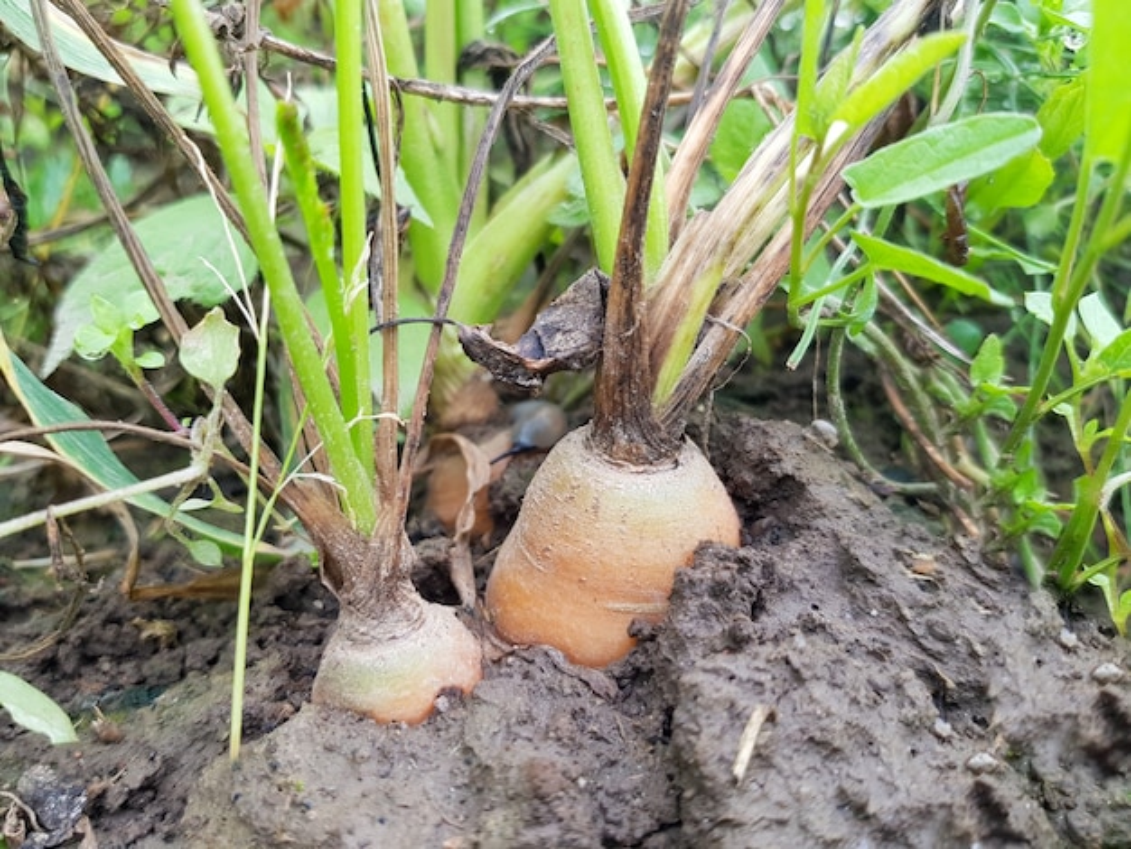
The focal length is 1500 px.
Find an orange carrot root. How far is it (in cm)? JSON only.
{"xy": [602, 548], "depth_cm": 28.2}
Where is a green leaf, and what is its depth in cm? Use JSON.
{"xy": [174, 262], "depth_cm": 31.5}
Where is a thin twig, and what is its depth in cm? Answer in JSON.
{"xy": [454, 262], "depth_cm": 27.4}
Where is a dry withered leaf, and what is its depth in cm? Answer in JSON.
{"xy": [463, 497], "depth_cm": 33.9}
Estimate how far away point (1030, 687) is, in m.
0.266
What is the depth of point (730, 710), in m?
0.250
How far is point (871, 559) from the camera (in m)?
0.285
